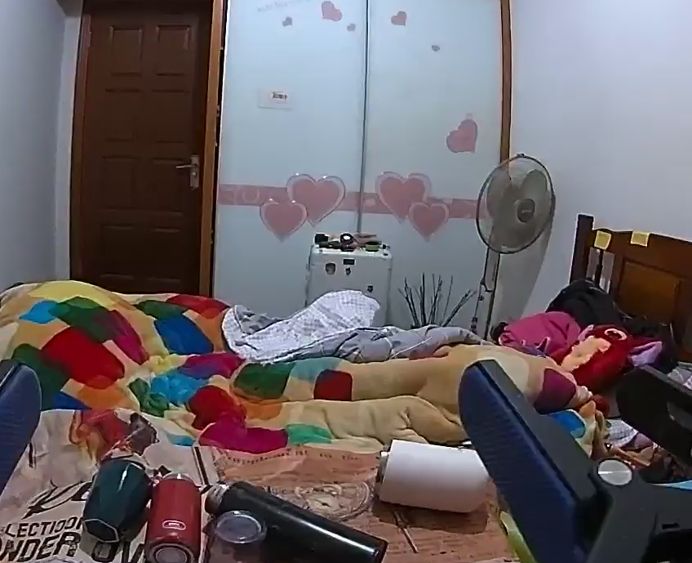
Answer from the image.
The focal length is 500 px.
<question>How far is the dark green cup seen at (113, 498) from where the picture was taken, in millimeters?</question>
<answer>482</answer>
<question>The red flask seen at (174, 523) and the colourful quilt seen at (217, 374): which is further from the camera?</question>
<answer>colourful quilt</answer>
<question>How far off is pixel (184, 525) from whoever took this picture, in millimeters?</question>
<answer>469</answer>
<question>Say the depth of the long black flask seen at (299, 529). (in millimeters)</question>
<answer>480</answer>
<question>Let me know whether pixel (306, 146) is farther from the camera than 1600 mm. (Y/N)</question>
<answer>Y</answer>
